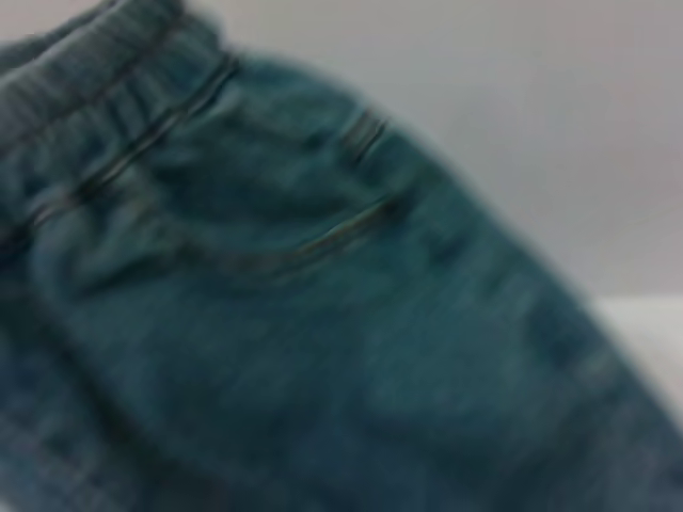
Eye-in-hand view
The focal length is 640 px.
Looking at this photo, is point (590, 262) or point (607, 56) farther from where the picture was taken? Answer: Point (590, 262) is more distant.
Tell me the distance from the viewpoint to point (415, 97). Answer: Around 344 millimeters.
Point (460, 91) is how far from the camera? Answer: I'd estimate 331 millimeters.
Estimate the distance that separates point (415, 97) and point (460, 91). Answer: My estimate is 25 millimeters.
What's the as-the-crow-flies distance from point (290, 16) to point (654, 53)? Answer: ~177 millimeters
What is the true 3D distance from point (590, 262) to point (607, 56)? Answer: Estimated: 128 millimeters.
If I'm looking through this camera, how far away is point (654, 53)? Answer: The depth is 278 millimeters.
